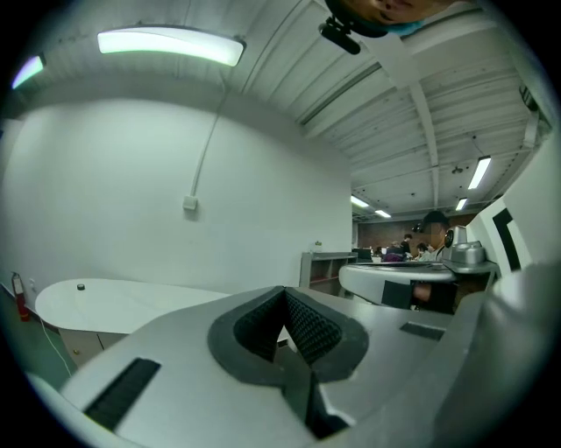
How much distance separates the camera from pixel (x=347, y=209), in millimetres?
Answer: 1847 millimetres
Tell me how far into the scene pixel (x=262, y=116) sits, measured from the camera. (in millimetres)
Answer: 1172 millimetres
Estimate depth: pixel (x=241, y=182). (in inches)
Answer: 40.7 inches
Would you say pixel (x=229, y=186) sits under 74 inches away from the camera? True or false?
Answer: true
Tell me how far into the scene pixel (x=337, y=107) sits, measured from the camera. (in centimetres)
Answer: 103.7 centimetres
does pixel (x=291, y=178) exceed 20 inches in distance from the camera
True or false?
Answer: true
